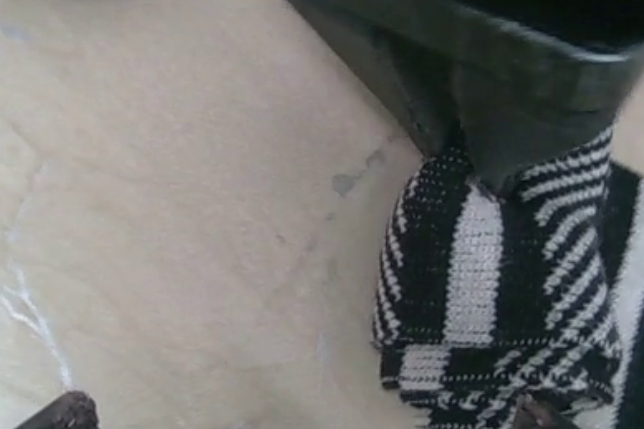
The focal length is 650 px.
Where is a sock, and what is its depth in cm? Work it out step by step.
Location: (494, 313)
Opposite edges: (378, 291), (606, 281)
Span in pixels = √((606 - 378)² + (291 - 281)²) = 228 px
True span ≈ 5.1 cm
Depth = focal length · true span / span in pixels = 650 · 5.1 / 228 = 14.5 cm
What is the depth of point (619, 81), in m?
0.073
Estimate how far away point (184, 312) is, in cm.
15.8
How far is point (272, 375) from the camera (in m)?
0.159
